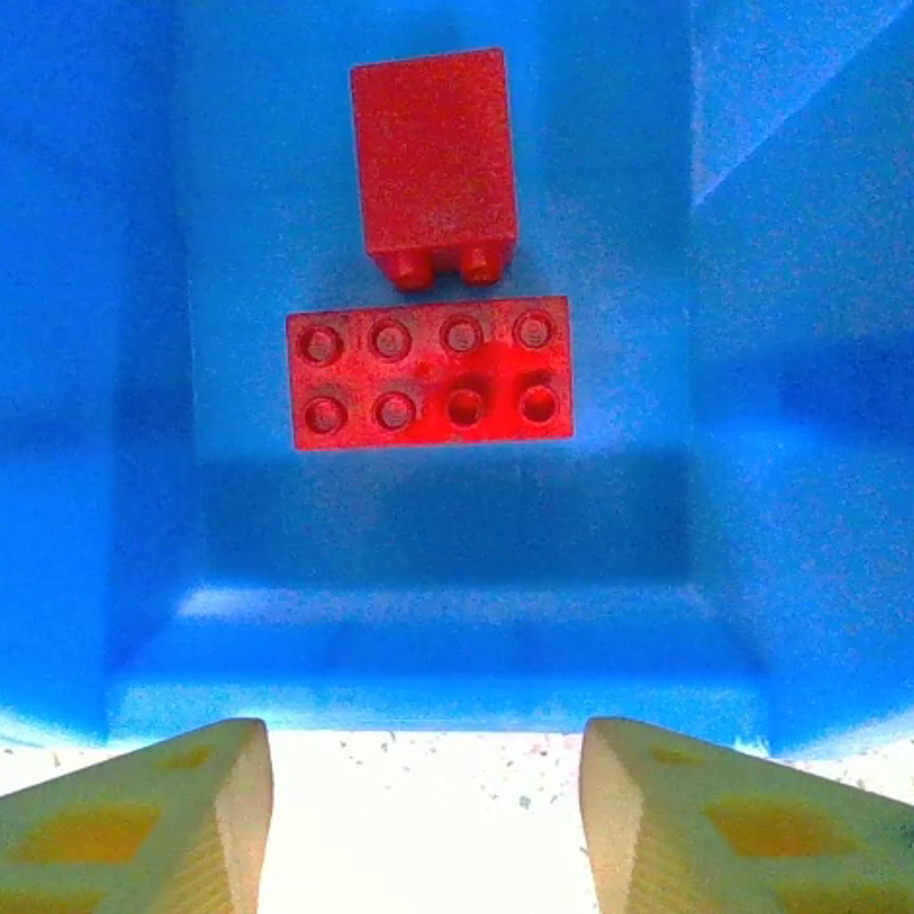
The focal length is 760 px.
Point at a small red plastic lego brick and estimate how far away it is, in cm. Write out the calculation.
Pixel: (430, 115)
Endpoints: (360, 177), (512, 165)
Apparent size = √((512 − 360)² + (177 − 165)²) = 152 px
Real size ≈ 3.1 cm
Distance = focal length × real size / apparent size = 760 × 3.1 / 152 = 15.5 cm
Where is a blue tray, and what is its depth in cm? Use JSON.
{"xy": [67, 212], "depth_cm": 14.1}
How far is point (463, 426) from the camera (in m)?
0.17
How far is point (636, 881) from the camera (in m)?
0.07
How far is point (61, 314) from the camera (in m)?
0.14
